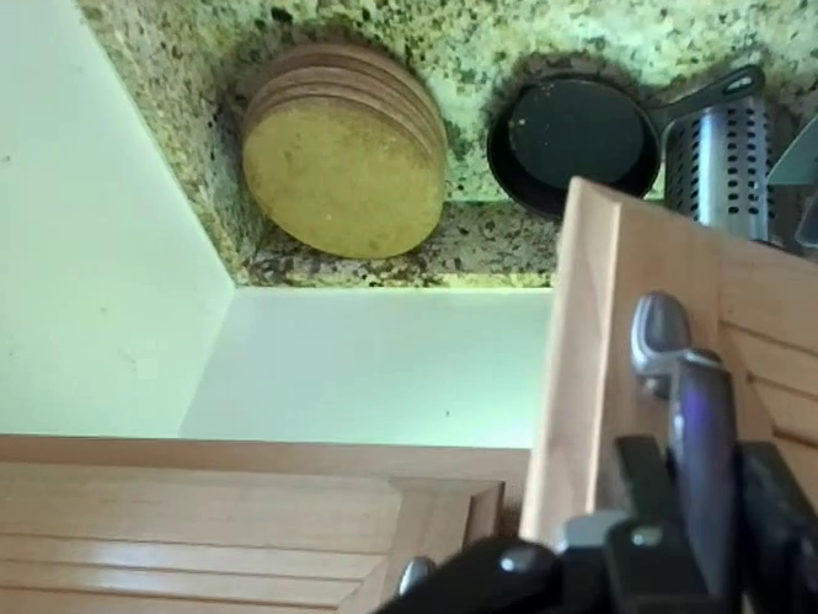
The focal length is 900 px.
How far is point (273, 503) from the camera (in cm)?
36.4
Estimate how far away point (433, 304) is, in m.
0.867
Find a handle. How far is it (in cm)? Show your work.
Pixel: (742, 81)
Edges: (654, 126), (763, 71)
Size in the image = √((763 - 654)² + (126 - 71)²) = 122 px
Physical size ≈ 10.3 cm
Depth = focal length · physical size / size in the image = 900 · 10.3 / 122 = 76.0 cm
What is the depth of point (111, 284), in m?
0.717
